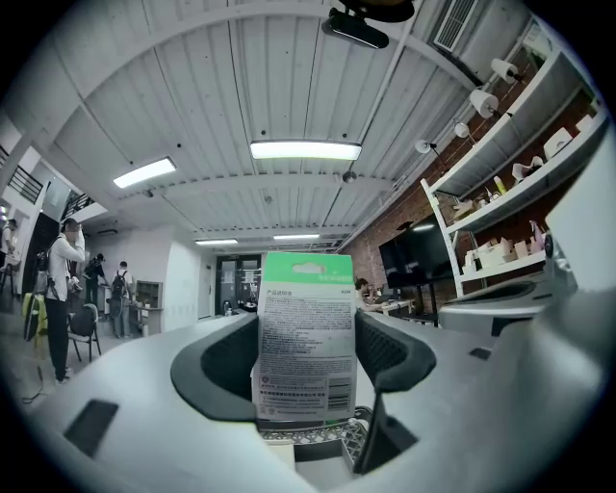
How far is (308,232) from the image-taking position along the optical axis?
13.567 feet

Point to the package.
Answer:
(306, 324)

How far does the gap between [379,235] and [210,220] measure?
4120 millimetres

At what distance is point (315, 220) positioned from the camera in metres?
3.841

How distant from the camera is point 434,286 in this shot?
63.56 inches

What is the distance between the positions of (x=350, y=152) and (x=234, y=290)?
4710 mm

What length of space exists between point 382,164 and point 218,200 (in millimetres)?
3153

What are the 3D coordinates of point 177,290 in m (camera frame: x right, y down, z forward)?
(-3.318, 1.188, 2.933)

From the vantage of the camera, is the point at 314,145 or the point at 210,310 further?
the point at 210,310

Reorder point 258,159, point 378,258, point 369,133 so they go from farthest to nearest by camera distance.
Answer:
point 378,258 → point 258,159 → point 369,133

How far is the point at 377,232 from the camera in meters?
3.077

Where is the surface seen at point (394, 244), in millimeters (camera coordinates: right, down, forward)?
(1306, -6, 1953)

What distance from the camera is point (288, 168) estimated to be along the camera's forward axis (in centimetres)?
209.3

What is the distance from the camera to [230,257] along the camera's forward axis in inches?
176.45

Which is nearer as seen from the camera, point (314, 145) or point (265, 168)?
point (314, 145)

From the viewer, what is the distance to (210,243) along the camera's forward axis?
3426mm

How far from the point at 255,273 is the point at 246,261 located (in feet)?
1.701

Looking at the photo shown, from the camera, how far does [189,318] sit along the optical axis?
3200 mm
